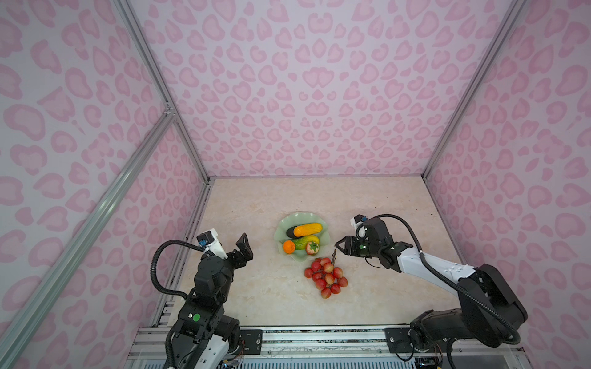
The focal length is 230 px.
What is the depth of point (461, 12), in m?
0.738
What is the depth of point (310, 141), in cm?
110.7
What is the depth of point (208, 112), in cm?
98.7
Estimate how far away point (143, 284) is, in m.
0.810
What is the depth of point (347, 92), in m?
0.937
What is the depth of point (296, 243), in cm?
93.0
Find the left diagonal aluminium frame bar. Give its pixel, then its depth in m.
(168, 117), 0.904 m
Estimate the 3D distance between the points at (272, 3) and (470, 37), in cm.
67.5
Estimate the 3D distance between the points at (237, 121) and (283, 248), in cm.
59.2
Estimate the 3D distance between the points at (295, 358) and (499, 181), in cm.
92.1
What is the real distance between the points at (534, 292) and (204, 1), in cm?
135.9
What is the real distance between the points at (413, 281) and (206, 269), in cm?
74.5
